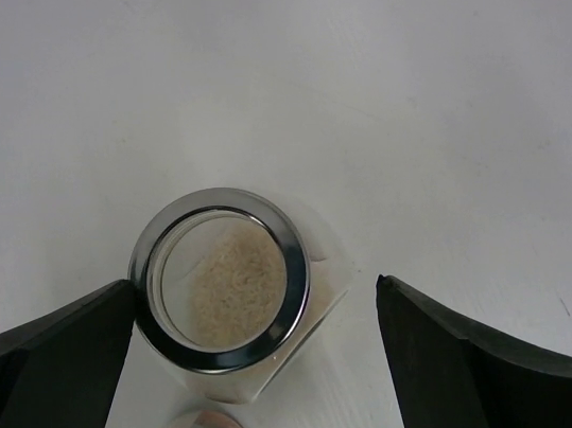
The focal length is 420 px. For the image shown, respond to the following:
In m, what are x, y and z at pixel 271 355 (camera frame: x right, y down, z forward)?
(-0.005, 0.050, 0.147)

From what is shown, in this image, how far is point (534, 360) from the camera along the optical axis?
75 mm

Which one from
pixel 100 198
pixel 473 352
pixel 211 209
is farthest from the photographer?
pixel 100 198

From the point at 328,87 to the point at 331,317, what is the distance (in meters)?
0.15

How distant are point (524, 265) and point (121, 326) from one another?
222 mm

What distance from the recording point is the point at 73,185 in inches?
11.07

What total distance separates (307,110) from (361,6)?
0.285 ft

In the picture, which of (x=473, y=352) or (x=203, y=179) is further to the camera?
(x=203, y=179)

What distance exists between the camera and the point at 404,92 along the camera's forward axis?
0.28 metres

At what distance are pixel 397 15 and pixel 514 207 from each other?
0.15 meters

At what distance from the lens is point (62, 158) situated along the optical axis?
287mm

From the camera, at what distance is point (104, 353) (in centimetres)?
11.7

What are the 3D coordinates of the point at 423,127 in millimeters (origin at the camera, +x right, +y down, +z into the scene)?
(87, -55, 271)

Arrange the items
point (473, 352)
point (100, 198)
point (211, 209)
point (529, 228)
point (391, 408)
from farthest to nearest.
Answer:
point (100, 198), point (529, 228), point (391, 408), point (211, 209), point (473, 352)

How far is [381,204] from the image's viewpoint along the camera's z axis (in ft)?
0.85

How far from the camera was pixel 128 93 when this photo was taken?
296mm

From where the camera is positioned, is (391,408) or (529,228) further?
(529,228)

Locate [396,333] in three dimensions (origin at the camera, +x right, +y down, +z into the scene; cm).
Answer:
(3.3, 3.6, 12.6)

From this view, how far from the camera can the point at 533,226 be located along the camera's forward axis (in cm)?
25.0

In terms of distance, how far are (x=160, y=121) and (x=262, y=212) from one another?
0.536 feet

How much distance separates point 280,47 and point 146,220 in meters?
0.15

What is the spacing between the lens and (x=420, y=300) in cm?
11.7

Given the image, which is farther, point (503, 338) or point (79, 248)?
point (79, 248)
